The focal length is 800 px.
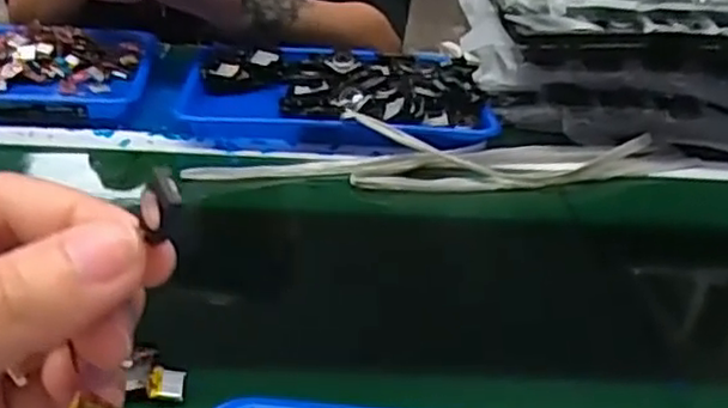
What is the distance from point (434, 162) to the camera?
761 millimetres

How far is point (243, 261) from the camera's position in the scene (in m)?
1.08

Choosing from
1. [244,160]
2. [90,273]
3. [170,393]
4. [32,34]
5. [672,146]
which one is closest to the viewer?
[90,273]

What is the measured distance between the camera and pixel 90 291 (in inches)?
5.44

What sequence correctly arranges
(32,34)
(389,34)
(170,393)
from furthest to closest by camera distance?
(389,34) > (32,34) > (170,393)

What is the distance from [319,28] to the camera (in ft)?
3.28

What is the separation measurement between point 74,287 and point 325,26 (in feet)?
2.95

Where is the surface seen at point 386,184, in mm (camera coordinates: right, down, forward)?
(20, -17, 730)

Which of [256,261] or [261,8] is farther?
[256,261]

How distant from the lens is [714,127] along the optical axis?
2.693 ft

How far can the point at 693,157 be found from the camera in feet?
2.71

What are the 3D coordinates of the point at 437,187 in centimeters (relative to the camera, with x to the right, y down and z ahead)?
(6.9, -1.6, 75.4)

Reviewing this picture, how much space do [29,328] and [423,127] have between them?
26.18 inches

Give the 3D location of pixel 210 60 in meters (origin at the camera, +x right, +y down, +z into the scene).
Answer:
(-0.178, -0.166, 0.924)

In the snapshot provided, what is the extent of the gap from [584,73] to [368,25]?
1.097 ft

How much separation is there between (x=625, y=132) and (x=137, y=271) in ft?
2.49

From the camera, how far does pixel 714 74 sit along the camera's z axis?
81.2 cm

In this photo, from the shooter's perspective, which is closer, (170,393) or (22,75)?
(170,393)

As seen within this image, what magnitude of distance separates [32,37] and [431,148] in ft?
1.66

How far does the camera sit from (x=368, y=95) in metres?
0.81

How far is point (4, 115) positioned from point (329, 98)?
0.33 metres

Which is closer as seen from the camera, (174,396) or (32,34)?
(174,396)

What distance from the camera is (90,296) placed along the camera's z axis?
0.14 metres
